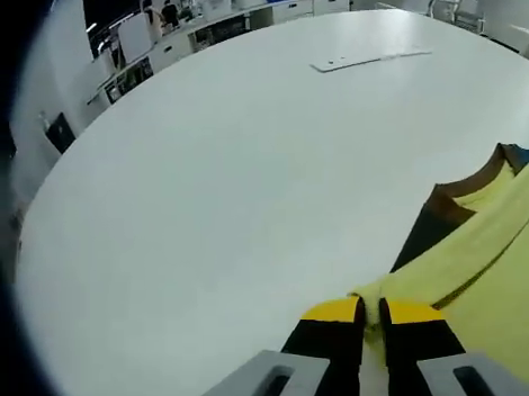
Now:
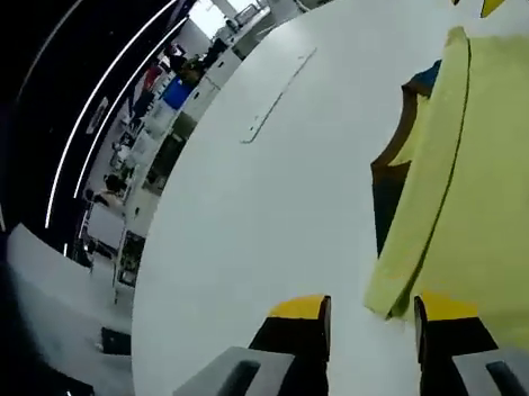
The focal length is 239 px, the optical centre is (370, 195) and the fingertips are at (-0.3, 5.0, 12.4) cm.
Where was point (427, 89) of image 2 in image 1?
[516, 163]
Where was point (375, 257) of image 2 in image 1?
[387, 270]
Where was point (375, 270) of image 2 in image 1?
[384, 280]
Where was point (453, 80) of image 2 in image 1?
out of view
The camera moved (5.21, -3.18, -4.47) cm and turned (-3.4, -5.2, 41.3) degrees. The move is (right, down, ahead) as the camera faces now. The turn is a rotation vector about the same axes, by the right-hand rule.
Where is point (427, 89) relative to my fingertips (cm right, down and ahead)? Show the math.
Match in image 1: (516, 163)
Lens distortion: too large to triangulate
Depth by eye ≈ 26.7 cm
Right of the camera ≈ 6.9 cm
Down from the camera ≈ -13.0 cm
From the fingertips = (right, down, depth) - fingertips = (6.9, -13.0, 26.7) - (-0.3, 5.0, 12.4) = (7.2, -18.0, 14.3) cm
Would closing now pinch that exact spot? no
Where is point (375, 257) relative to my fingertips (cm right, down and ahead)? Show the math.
Match in image 1: (387, 270)
Lens distortion: small
With the camera's turn undone = (387, 270) rotated by (3.4, 5.2, -41.3) degrees = (448, 220)
Disparity in x = 448 - 375 = 73 px
Pixels from centre = 448 - 370 = 78 px
Depth = (focal length × move right - pixels from centre × move ahead) / disparity = (239 × 5.21 - 78 × (-4.47)) / 73 = (1245.19 - (-348.66)) / 73 = 1593.85 / 73 = 21.8 cm
Right of the camera = (x - centre x) × depth / focal length = (375 - 370) × 21.8 / 239 = 0.5 cm
Down from the camera = (y - centre y) × depth / focal length = (257 - 195) × 21.8 / 239 = 5.7 cm
From the fingertips = (right, down, depth) - fingertips = (0.5, 5.7, 21.8) - (-0.3, 5.0, 12.4) = (0.8, 0.7, 9.4) cm
Would closing now pinch that exact spot? no
